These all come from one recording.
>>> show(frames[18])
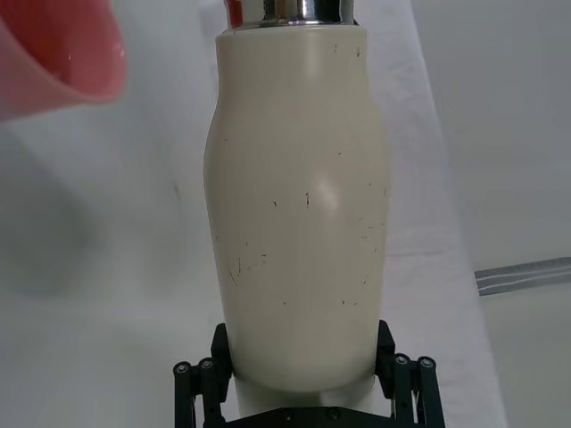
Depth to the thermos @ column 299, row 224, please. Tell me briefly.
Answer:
That's 10.7 cm.
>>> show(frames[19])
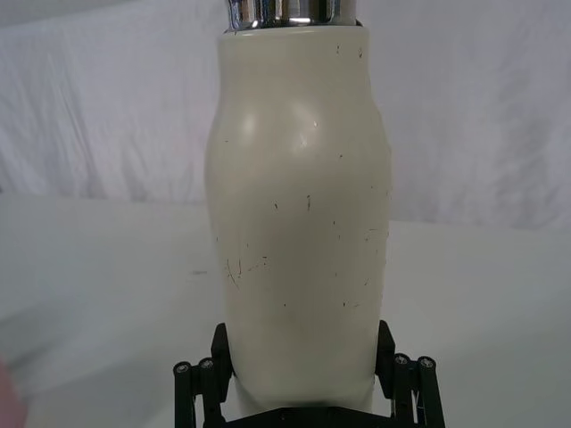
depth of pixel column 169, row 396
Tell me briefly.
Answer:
Estimated at 25.0 cm.
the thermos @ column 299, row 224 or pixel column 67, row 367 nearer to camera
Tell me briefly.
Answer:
The thermos @ column 299, row 224 is nearer.
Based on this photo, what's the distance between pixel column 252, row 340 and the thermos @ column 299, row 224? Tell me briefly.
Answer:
Looks like 5.4 cm.
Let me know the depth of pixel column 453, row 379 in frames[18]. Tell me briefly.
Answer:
51.3 cm from the camera.
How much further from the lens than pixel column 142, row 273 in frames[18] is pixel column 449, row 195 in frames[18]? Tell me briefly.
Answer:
Around 24.0 cm, I think.
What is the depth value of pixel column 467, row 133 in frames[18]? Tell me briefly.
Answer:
It's about 65.1 cm away.
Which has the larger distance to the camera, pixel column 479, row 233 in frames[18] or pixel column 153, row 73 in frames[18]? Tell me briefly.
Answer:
Pixel column 479, row 233 in frames[18] is the farther one.
